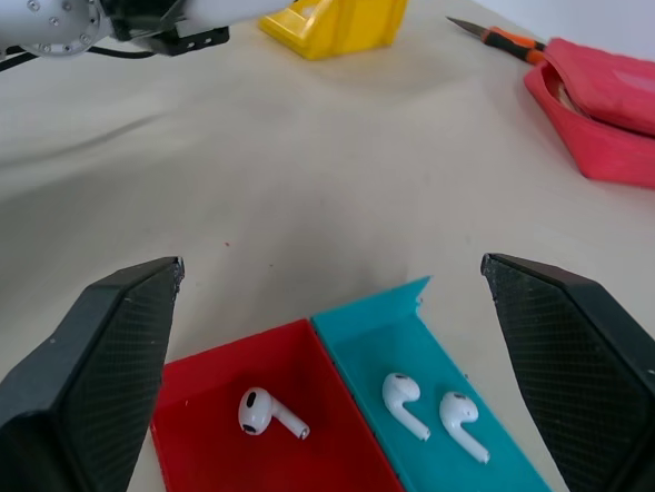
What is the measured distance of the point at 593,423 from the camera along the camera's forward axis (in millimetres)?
68

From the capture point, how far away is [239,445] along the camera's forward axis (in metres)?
0.190

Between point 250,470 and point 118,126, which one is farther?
point 118,126

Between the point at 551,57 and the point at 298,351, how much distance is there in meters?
0.458

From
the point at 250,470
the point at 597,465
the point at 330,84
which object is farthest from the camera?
the point at 330,84

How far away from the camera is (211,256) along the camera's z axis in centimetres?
26.8

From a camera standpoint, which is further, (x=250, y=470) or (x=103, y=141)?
(x=103, y=141)

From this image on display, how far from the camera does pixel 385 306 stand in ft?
0.778

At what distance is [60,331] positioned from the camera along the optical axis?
0.214ft

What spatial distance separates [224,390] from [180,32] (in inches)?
7.20

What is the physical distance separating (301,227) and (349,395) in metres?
0.141

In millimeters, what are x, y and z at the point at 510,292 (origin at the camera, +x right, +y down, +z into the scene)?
(38, 10, 92)

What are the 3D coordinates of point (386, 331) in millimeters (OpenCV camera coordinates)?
(33, 47, 246)

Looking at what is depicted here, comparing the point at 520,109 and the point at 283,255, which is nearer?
the point at 283,255

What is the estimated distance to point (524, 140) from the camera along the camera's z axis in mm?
455

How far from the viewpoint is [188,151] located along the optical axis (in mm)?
336

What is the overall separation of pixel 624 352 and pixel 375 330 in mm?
186

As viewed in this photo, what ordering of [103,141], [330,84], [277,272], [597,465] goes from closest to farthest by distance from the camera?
[597,465] → [277,272] → [103,141] → [330,84]

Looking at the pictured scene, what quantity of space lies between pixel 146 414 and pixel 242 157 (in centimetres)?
28.5

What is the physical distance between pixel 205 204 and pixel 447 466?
213 mm

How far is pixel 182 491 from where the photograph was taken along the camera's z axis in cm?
17.5

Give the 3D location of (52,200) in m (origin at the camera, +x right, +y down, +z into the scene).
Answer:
(-0.178, -0.029, 0.276)

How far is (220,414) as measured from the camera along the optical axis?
0.198 meters
